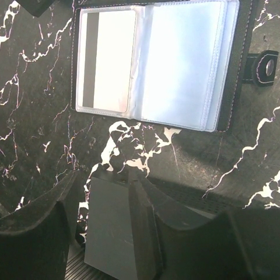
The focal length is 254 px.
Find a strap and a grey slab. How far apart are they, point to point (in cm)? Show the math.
Strap: at (265, 67), depth: about 18.1 cm
Grey slab: at (110, 227), depth: about 24.3 cm
Offset in the image plane: about 17.6 cm
Depth offset = 24.3 - 18.1 = 6.2 cm
Total distance = sqrt(offset in the image plane^2 + depth offset^2) = sqrt(17.6^2 + 6.2^2) = 18.7 cm
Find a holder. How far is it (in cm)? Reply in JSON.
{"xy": [186, 64], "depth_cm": 19.7}
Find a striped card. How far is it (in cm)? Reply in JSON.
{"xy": [110, 58], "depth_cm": 22.7}
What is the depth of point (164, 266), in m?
0.075
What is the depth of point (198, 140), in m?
0.213
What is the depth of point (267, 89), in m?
0.183
